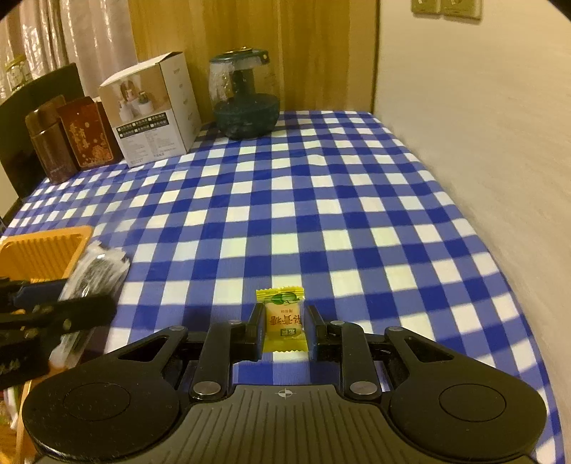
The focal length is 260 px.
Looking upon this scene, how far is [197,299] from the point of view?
0.785 feet

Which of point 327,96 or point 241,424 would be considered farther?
point 327,96

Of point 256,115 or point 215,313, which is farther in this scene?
point 256,115

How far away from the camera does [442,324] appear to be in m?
0.20

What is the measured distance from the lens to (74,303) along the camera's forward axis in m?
0.11

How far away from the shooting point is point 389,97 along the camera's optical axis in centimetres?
45.4

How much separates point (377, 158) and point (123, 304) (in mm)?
406

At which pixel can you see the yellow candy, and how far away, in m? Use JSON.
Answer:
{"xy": [284, 323], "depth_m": 0.143}

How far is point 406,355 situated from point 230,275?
20.8 cm

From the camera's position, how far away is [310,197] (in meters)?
0.33

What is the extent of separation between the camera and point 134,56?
3.193ft

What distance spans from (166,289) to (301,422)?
237 mm

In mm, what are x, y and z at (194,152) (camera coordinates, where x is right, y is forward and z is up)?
(-166, 450, 174)

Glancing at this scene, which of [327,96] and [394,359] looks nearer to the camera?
[394,359]

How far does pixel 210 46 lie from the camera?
0.41 metres

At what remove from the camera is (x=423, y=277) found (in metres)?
0.24

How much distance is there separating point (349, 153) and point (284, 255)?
0.768 ft

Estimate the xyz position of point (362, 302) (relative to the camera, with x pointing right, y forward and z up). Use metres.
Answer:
(0.069, 0.227, -0.049)

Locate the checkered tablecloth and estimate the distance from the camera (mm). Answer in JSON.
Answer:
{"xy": [321, 200], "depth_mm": 326}
